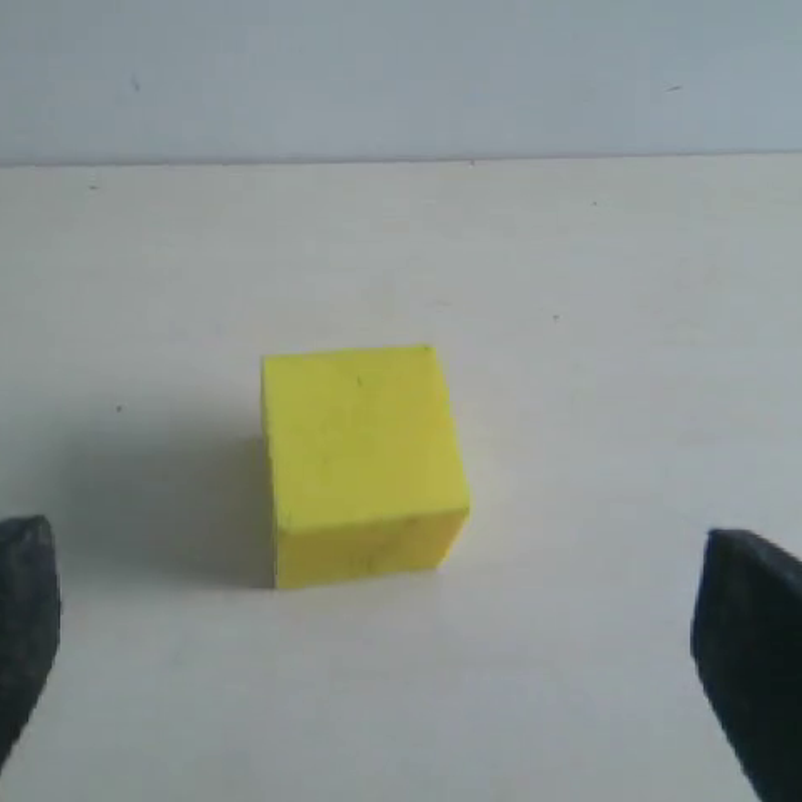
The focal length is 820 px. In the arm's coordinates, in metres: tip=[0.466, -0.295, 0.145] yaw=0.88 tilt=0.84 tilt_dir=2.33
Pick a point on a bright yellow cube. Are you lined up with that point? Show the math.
Bright yellow cube: at (370, 488)
Spot straight below the gripper: (314, 700)
Error right in the image ≈ 0.011 m
Error up in the image ≈ 0.054 m
Image right, in the arm's axes = (cos(yaw), sin(yaw)) = (cos(0.88), sin(0.88)) = (0.637, 0.771)
Image up, in the arm's axes = (-sin(yaw), cos(yaw)) = (-0.771, 0.637)
Move = error right × image right + error up × image up = 0.011 × (0.637, 0.771) + 0.054 × (-0.771, 0.637) = (-0.035, 0.043) m
New position = tip + move = (0.466, -0.295) + (-0.035, 0.043) = (0.431, -0.252) m
Distance to move = √((-0.035)² + 0.043²) = 0.055 m
Lined up (within 0.02 m)? 0.055 ≥ 0.02, so no
